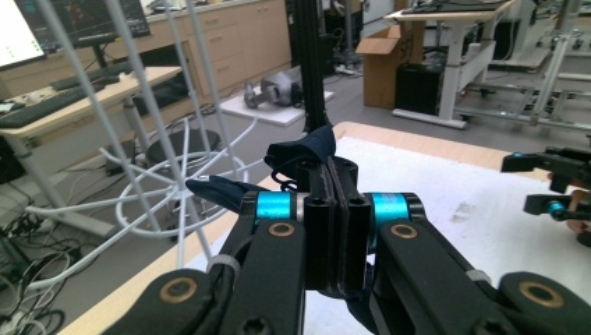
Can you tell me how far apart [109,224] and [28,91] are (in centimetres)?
106.0

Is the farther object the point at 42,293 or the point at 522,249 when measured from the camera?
the point at 42,293

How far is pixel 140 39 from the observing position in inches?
89.03

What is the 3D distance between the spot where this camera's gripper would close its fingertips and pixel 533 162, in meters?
0.42

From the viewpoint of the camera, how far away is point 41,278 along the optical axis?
1.29 meters

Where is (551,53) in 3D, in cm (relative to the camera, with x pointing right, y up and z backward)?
(262.8, 116.9, -308.8)

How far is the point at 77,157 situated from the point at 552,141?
8.780ft

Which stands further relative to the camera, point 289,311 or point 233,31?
point 233,31

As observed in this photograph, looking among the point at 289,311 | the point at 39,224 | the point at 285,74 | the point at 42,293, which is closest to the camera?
the point at 289,311

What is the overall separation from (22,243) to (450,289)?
1.97 metres

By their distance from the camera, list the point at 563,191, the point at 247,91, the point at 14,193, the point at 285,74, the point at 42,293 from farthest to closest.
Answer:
the point at 247,91 > the point at 285,74 > the point at 14,193 > the point at 42,293 > the point at 563,191

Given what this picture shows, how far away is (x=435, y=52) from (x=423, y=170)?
342.1cm

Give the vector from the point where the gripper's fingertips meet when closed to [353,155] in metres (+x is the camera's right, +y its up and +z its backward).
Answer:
(0.112, 0.033, -0.527)

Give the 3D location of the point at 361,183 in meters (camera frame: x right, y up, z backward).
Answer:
(0.121, -0.029, -0.554)

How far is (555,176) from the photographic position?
387 millimetres

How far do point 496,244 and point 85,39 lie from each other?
6.089 ft

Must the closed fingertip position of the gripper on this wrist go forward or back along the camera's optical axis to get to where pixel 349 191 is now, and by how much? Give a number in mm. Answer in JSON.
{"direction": "back", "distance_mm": 24}

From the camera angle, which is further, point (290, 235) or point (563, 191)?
point (563, 191)

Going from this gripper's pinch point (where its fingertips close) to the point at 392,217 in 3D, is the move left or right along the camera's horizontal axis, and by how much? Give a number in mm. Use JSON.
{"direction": "right", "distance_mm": 18}

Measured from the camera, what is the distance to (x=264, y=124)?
2.42 meters

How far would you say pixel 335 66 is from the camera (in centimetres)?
345.3

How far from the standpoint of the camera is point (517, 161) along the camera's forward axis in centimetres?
40.0

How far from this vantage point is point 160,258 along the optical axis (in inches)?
18.80

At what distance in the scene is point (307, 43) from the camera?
54.39 inches

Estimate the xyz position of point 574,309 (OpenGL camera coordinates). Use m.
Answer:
(0.046, -0.023, -0.050)

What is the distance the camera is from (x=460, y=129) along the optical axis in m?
2.03

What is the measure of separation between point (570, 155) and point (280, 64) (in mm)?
3340
